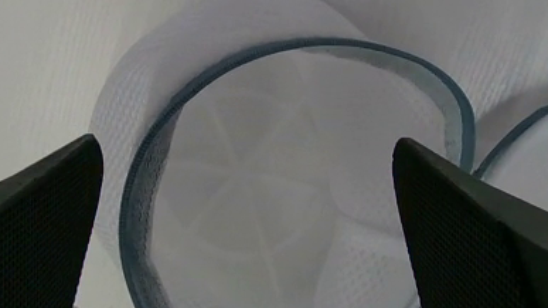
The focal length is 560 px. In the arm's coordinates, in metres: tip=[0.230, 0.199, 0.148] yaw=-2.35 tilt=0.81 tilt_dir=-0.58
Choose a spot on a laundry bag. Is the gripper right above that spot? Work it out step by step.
Laundry bag: pixel (274, 215)
Spot straight below the gripper: (300, 99)
Offset right in the picture ~ -0.013 m
Offset up in the picture ~ -0.061 m
Picture right, in the arm's axes = (cos(yaw), sin(yaw)) = (cos(-2.35), sin(-2.35)) = (-0.703, -0.711)
Picture up, in the arm's axes = (-sin(yaw), cos(yaw)) = (0.711, -0.703)
Move = offset right * picture right + offset up * picture up = -0.013 * (-0.703, -0.711) + (-0.061) * (0.711, -0.703) = (-0.034, 0.052) m
Target = tip + move = (0.230, 0.199) + (-0.034, 0.052) = (0.196, 0.251) m
Length of the move = sqrt((-0.034)**2 + 0.052**2) = 0.062 m
Lined up (within 0.02 m)? 0.062 >= 0.02, so no
